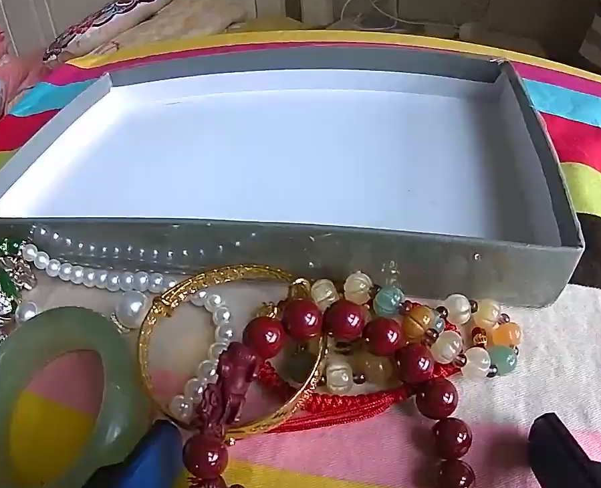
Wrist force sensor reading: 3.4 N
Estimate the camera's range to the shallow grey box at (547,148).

0.145 metres

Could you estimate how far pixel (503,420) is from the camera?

0.103 metres

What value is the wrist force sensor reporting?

3.4 N

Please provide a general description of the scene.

An open, empty box with a pale interior rests on a surface covered with colourful striped fabric. In front of it lies an assortment of jewellery, including beaded pieces, a gold-coloured bangle and a green ring-shaped bangle. Dark gripper tips are visible at the bottom edge of the photo.

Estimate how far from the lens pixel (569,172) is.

0.183 metres

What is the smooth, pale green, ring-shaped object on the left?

A bangle that resembles jade.

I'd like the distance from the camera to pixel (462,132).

0.210 metres

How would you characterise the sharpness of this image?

Somewhat soft, but objects are recognisable.

